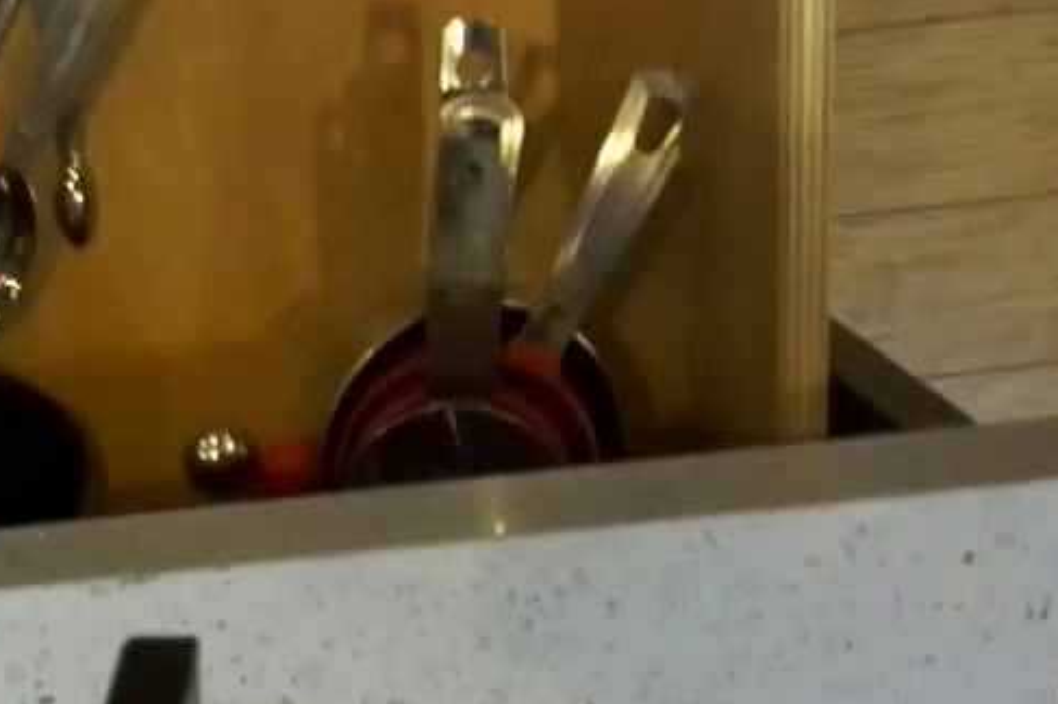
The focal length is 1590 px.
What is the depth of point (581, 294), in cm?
42.1
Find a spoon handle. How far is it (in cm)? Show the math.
Pixel: (639, 148)
Edges: (550, 354), (675, 74)
Apparent size = √((675 − 550)² + (354 − 74)²) = 307 px
True size ≈ 7.6 cm
Depth = focal length × true size ÷ apparent size = 1590 × 7.6 ÷ 307 = 39.4 cm
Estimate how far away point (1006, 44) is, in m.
1.199
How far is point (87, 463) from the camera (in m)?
0.464
